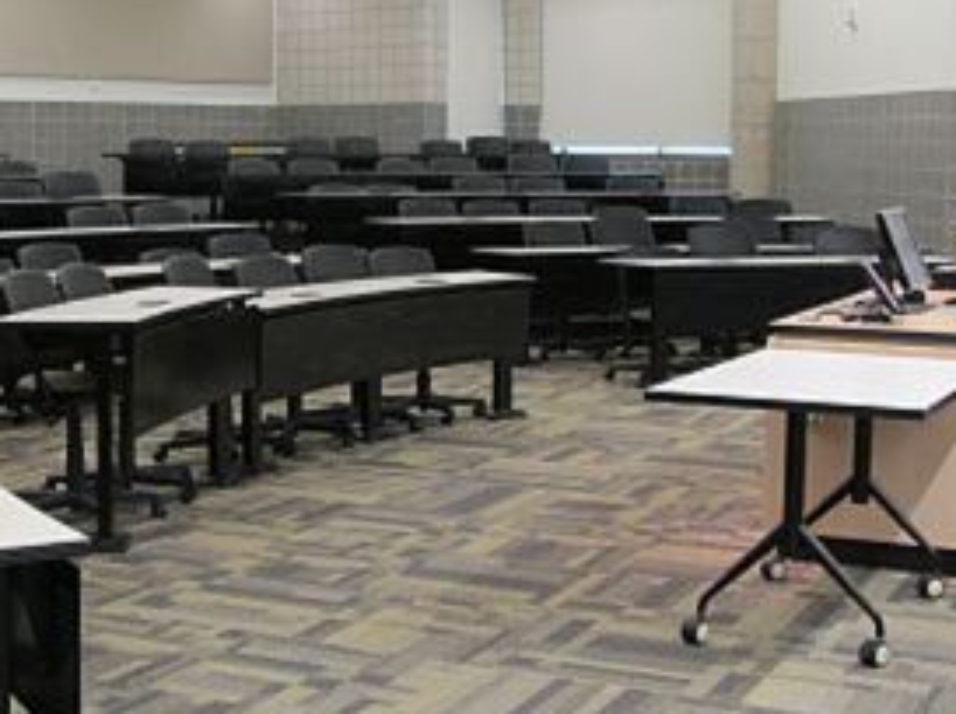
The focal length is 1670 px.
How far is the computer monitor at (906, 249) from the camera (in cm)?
631.2
